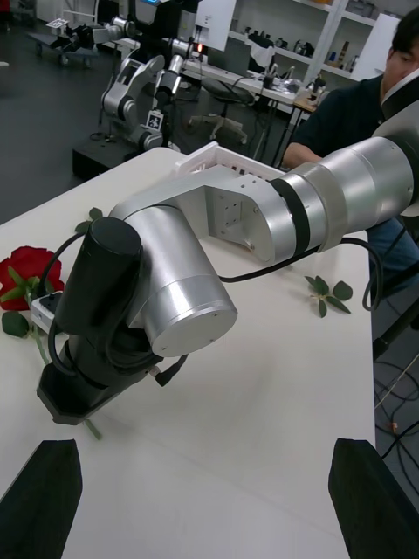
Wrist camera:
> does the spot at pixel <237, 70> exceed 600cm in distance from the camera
no
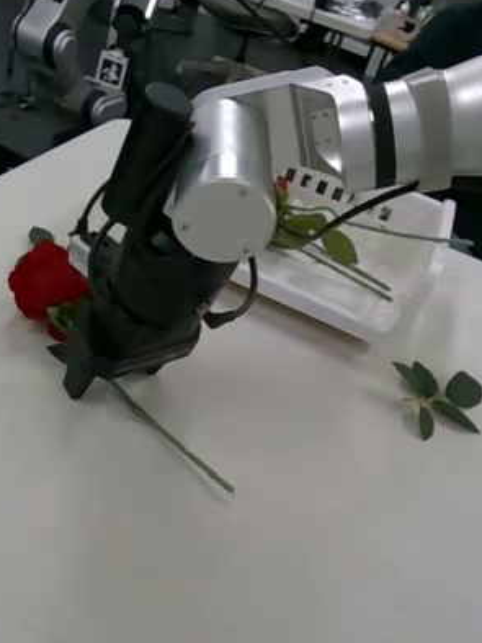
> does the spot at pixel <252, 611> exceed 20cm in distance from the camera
yes
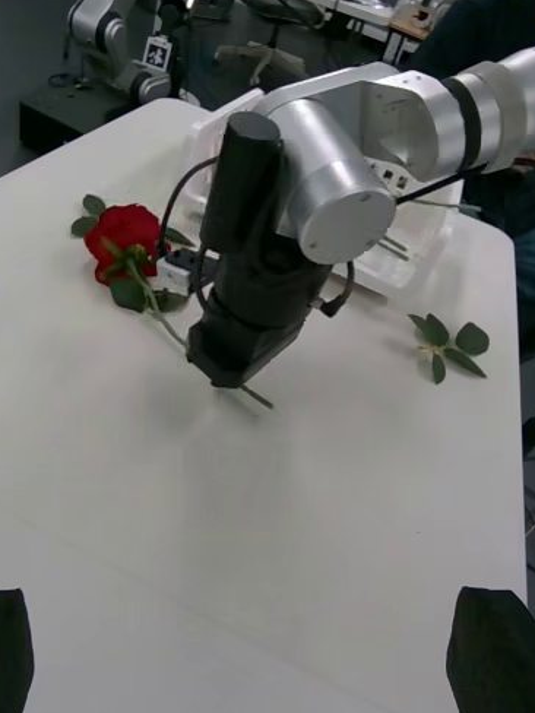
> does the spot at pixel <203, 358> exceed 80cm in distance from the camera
no
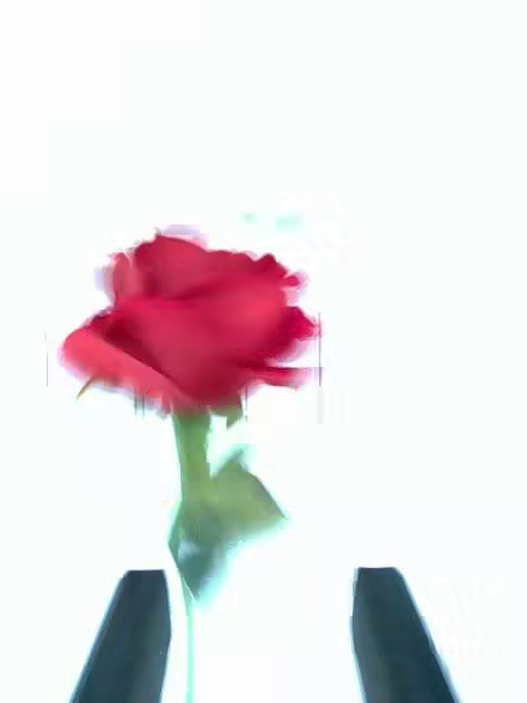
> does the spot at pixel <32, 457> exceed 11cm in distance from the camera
yes
